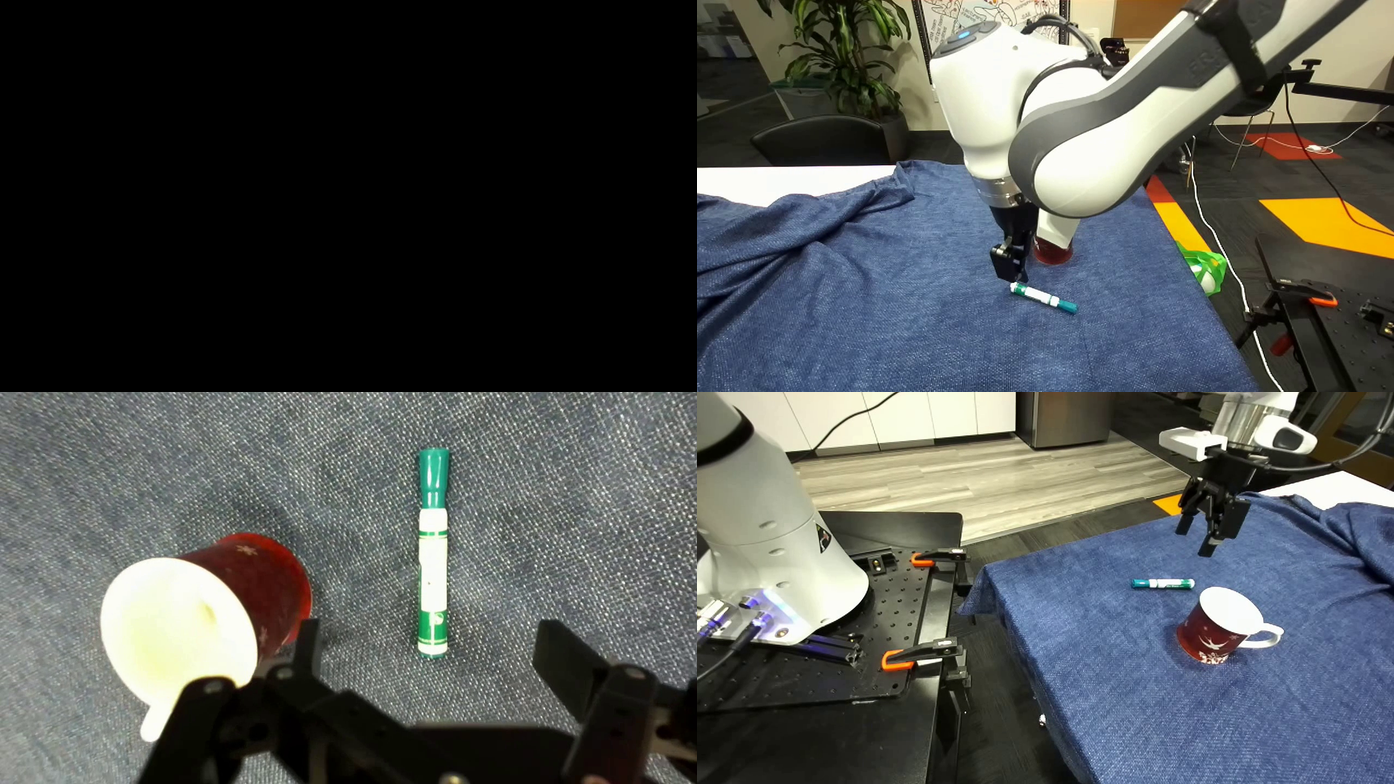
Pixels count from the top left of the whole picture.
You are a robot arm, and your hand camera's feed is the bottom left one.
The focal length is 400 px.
Question: Width of the marker at <433, 561> greater than 3 centimetres?
Answer: no

Question: So how long's the marker at <433, 561>? (in cm)
Answer: Probably 13.3 centimetres.

Question: Tell me how far into the scene the marker at <433, 561> sits, measured from the camera. (in cm)
Answer: Maybe 24.8 centimetres.

